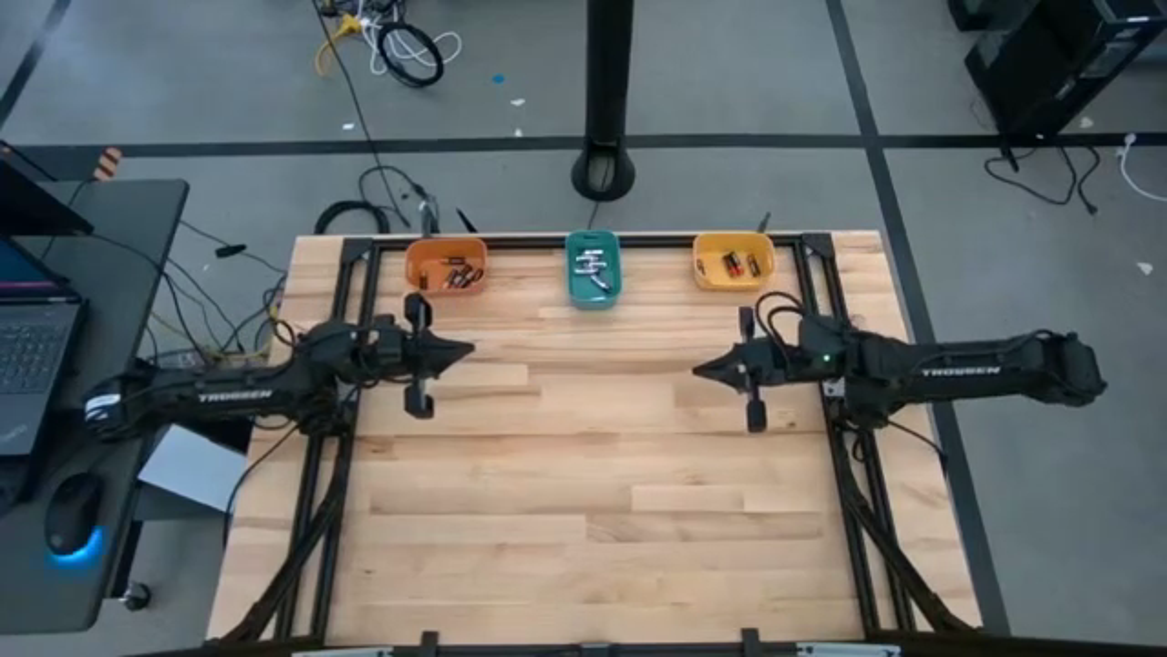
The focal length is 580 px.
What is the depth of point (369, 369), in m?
0.859
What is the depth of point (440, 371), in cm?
88.8
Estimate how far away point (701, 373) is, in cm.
89.1
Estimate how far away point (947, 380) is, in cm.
85.5
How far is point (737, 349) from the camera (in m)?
0.874
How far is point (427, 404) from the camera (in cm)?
87.7
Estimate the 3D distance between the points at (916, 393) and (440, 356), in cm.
71.7
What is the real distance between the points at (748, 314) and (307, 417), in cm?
70.1
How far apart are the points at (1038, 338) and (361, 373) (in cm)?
92.8
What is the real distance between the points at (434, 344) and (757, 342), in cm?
46.8
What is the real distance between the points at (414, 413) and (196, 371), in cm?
29.4
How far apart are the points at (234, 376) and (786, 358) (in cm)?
78.3
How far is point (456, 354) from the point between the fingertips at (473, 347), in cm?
2.7
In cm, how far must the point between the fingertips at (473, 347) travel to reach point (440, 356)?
5.0
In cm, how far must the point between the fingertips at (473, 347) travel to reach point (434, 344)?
5.6
